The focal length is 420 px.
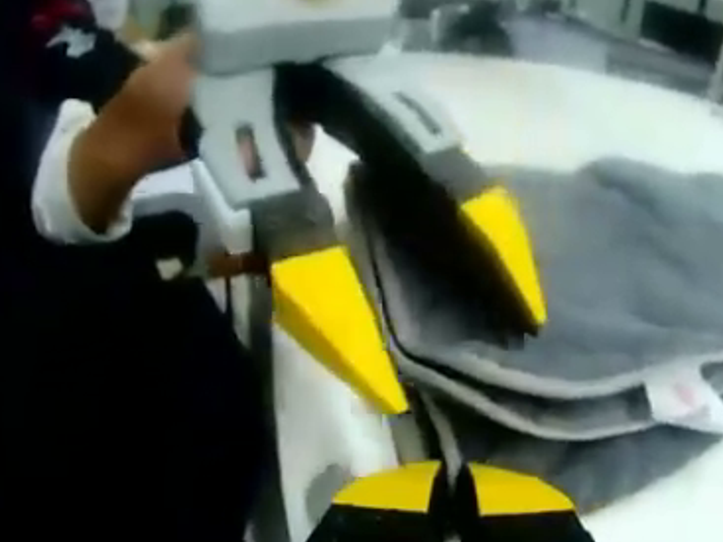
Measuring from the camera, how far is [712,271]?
0.158 metres

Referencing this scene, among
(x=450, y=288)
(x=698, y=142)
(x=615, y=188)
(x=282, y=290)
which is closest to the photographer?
(x=282, y=290)

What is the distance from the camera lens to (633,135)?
1.289ft

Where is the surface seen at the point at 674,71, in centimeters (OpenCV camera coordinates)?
(179.7, -122.7, 176.1)

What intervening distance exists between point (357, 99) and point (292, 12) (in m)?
0.042

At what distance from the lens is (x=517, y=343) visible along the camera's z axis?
13.1 centimetres

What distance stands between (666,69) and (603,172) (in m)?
2.475

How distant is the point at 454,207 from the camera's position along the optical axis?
0.426ft

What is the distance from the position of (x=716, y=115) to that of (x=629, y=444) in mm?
917

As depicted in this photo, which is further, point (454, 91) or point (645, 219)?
point (454, 91)

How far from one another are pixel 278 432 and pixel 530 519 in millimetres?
90

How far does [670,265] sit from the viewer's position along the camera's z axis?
164 mm

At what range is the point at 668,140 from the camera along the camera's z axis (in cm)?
39.7

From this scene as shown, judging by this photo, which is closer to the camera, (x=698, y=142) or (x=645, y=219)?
(x=645, y=219)

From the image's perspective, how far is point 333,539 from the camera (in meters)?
0.069

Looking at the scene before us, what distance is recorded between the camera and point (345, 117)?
15.5cm

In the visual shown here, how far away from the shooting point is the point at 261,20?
11.7 cm

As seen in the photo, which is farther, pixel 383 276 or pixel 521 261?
pixel 383 276

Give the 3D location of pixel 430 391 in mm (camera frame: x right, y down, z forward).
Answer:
(22, 40, 134)

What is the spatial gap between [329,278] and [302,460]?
64mm

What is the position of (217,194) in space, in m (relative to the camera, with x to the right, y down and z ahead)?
(-0.044, -0.023, 0.120)

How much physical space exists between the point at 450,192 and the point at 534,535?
0.332 feet

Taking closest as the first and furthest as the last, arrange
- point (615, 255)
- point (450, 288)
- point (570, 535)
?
point (570, 535) < point (450, 288) < point (615, 255)
